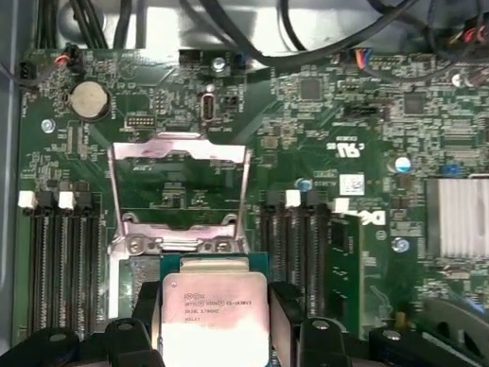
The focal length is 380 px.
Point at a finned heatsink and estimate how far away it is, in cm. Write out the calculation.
Position in the image: (460, 216)
Opposite edges: (461, 179), (461, 257)
Apparent size = 257 - 179 = 78 px
Real size ≈ 4.1 cm
Distance = focal length · real size / apparent size = 380 · 4.1 / 78 = 20.0 cm
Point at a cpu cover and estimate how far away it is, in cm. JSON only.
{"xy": [180, 149], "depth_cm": 20.6}
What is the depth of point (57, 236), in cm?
20.1
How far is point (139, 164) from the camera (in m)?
0.21
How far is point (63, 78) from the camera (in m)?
0.21
